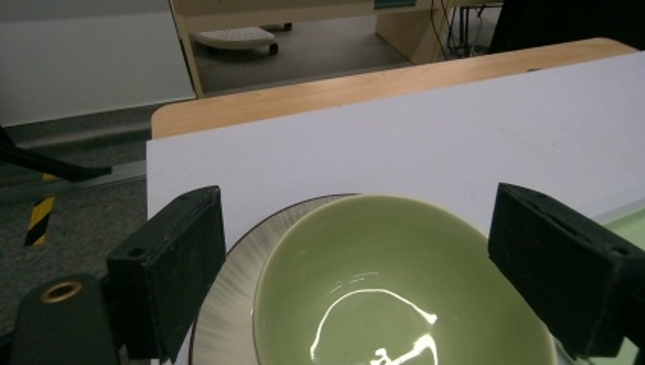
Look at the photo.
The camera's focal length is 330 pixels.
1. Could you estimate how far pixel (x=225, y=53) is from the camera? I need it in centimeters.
Somewhere near 173 centimeters.
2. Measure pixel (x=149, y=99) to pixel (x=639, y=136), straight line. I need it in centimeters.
That's roughly 139 centimeters.
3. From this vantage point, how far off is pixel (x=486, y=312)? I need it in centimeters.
17 centimeters from the camera.
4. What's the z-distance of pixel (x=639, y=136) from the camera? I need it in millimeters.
About 356 millimeters from the camera.
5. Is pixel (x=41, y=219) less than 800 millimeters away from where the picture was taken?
no
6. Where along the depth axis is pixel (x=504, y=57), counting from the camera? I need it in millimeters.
Close to 525 millimeters.
